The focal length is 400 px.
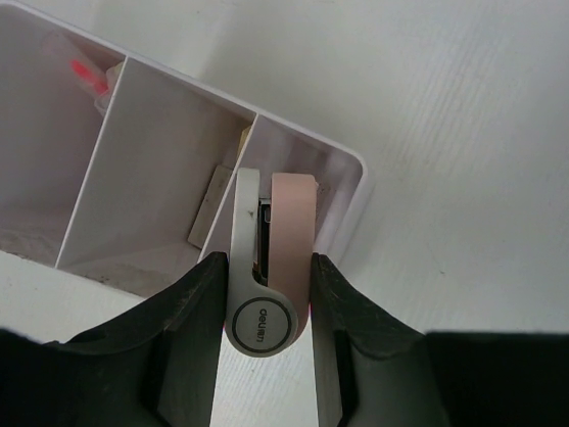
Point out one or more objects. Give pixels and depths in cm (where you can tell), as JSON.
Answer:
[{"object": "white three-compartment container", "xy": [352, 168], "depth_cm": 18.1}, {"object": "tan block", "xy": [211, 207]}, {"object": "pink pen-like stick", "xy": [83, 73], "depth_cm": 17.9}, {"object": "pale pink block", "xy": [293, 226], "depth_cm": 13.3}]

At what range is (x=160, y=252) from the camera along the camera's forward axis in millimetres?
224

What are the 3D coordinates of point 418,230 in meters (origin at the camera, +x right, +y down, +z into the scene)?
(0.077, 0.010, 0.231)

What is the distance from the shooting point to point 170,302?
0.094 m

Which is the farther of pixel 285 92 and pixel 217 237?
pixel 285 92

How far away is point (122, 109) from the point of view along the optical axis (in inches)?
6.30

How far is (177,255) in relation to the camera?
0.760 ft

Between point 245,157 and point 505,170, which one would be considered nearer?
point 245,157

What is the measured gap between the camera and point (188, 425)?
0.289ft

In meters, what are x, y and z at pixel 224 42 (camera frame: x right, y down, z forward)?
(-0.040, -0.112, 0.262)

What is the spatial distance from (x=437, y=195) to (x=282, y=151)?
9.6 centimetres

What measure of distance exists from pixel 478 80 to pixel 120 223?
20.4cm

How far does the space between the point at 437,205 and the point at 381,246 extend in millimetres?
40

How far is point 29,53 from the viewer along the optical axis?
0.531 ft

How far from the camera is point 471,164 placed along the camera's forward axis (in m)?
0.222

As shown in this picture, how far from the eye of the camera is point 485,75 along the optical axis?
219 millimetres

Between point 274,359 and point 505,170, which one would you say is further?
point 274,359

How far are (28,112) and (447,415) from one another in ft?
0.649
